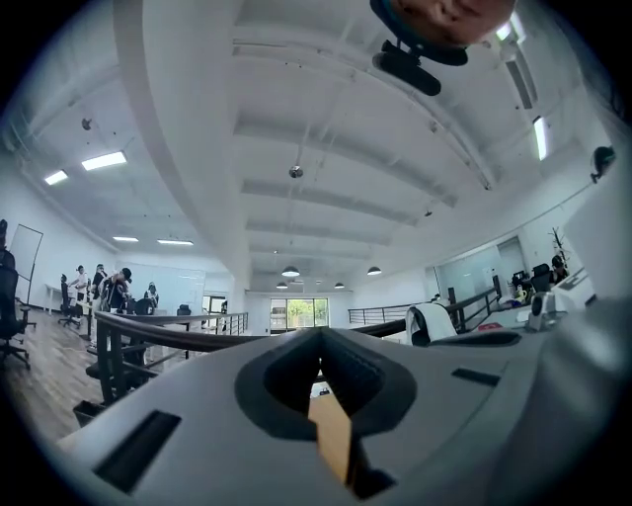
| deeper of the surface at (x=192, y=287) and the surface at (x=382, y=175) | the surface at (x=192, y=287) |
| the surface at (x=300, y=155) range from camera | 1.92m |
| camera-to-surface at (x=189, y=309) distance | 3.80m |
